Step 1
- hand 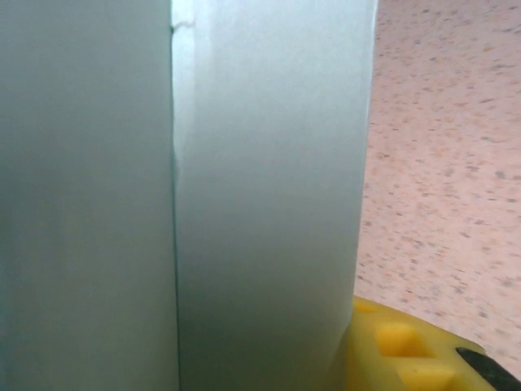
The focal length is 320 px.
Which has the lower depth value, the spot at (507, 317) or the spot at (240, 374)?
spot at (240, 374)
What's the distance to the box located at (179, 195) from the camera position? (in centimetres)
5.6
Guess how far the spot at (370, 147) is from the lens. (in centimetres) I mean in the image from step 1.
24.9
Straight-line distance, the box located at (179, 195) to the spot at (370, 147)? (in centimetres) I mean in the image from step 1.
22.1
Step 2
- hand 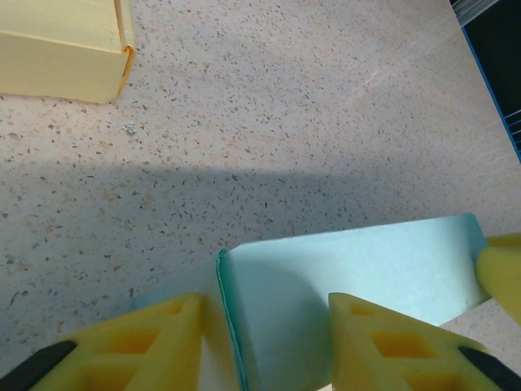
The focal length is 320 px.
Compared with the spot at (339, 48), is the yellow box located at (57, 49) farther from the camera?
No.
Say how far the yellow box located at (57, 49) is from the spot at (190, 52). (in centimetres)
10.9
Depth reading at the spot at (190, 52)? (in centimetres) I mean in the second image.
23.6
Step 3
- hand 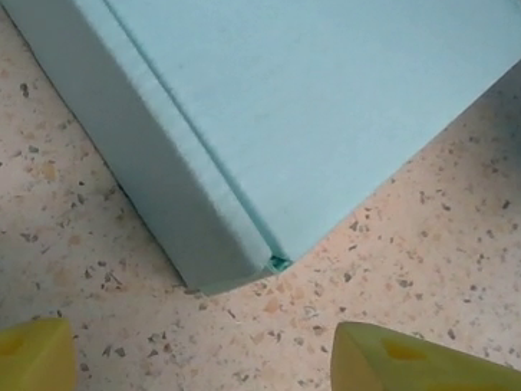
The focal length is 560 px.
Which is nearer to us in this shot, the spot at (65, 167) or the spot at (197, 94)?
spot at (197, 94)
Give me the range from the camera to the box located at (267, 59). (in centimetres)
13.9
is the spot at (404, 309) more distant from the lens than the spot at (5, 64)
Yes.
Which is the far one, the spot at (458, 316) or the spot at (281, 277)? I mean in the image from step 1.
spot at (458, 316)
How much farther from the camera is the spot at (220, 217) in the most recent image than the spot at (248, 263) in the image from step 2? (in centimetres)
3.4
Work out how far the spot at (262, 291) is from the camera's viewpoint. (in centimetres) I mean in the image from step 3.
17.1
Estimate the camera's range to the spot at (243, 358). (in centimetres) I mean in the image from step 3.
16.2
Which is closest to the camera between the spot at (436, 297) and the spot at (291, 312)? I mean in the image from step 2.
spot at (291, 312)
